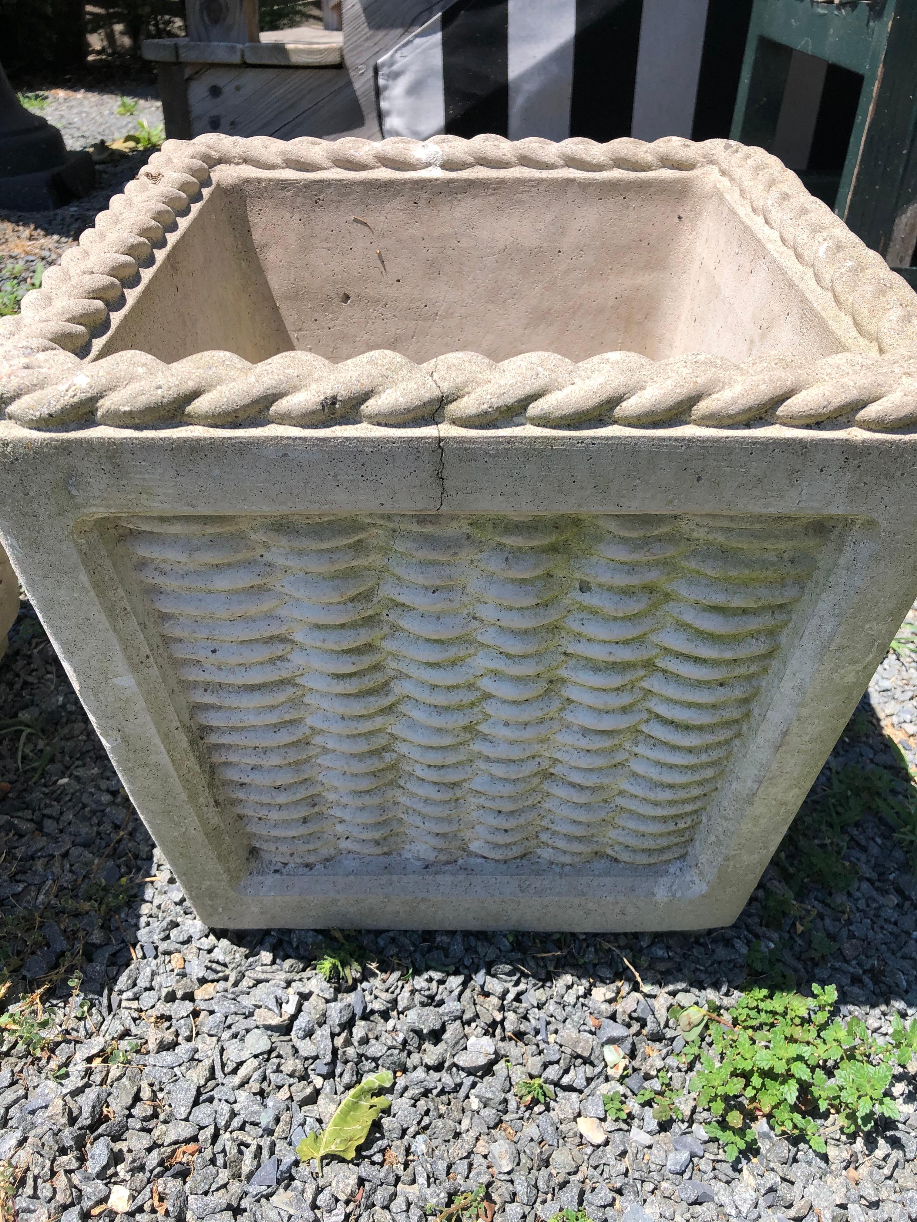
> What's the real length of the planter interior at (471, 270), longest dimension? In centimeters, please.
My estimate is 41.8 cm.
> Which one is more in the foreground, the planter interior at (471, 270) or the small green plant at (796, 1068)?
The small green plant is closer to the camera.
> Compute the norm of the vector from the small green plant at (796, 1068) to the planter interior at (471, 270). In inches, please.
My estimate is 20.8 in.
